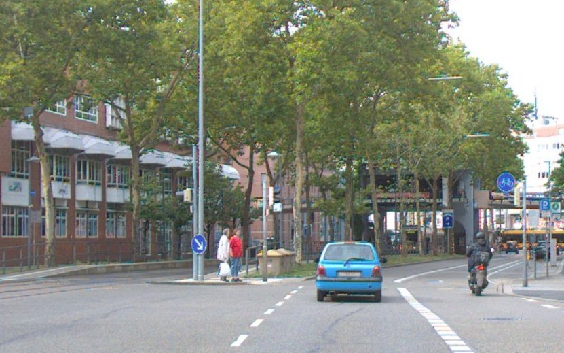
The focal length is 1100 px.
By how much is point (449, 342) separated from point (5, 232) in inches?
2505

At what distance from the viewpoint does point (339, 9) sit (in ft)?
140

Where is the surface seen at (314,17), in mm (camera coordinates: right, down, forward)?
(1364, -6281, 46002)

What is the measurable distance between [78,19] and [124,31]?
7.48 meters

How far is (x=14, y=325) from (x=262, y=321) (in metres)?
4.03

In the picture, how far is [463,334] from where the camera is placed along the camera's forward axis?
1613 centimetres

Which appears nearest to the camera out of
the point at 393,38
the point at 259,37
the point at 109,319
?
the point at 109,319

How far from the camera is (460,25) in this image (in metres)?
55.3

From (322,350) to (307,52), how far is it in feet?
93.9

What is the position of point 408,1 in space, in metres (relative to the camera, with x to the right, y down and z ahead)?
(5.28, -6.96, 45.75)

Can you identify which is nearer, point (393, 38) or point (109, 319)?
point (109, 319)

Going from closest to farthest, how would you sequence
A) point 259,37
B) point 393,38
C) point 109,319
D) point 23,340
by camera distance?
point 23,340, point 109,319, point 259,37, point 393,38

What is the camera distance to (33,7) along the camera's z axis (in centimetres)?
4573

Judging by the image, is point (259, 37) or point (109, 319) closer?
point (109, 319)

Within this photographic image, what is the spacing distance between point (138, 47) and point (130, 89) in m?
8.28

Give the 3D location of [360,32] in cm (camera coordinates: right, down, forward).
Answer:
(310, -537, 4320)

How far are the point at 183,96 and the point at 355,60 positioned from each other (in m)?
23.3

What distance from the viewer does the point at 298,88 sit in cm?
4332

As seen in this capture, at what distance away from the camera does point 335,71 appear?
42.5 meters

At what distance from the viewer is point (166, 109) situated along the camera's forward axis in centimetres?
6651

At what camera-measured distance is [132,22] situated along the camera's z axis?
166 ft

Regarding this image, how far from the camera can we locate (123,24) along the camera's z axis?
4857cm
